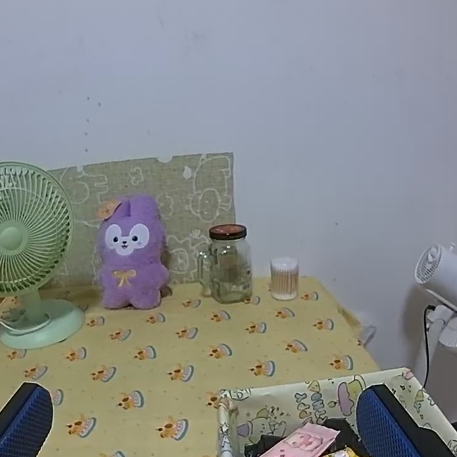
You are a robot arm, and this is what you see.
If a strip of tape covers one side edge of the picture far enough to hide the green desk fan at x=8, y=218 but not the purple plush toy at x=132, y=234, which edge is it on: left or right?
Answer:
Left
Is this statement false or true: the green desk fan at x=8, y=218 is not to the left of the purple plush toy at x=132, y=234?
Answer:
False
